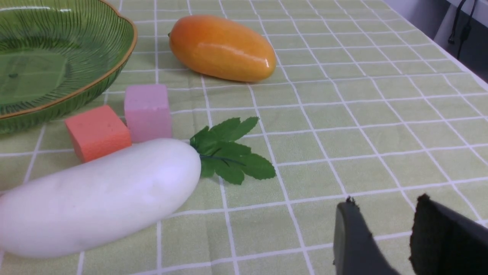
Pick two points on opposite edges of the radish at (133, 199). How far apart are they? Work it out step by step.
Actual size ≈ 5.3 cm
Opposite edges: (117, 151), (144, 228)
Apparent size = √((144 - 117)² + (228 - 151)²) = 82 px
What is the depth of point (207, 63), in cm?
35.9
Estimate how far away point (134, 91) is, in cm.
29.4
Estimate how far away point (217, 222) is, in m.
0.248
